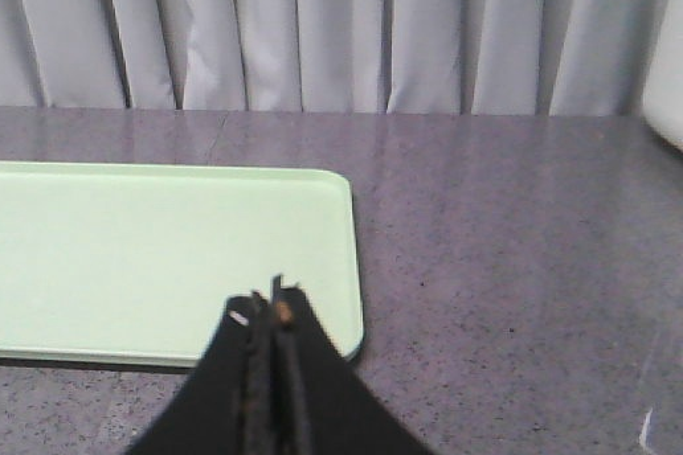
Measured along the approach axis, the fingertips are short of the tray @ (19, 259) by 13.0 inches.
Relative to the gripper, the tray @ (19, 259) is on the left.
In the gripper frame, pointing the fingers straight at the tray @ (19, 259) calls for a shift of 7.1 inches left and 6.5 inches down.
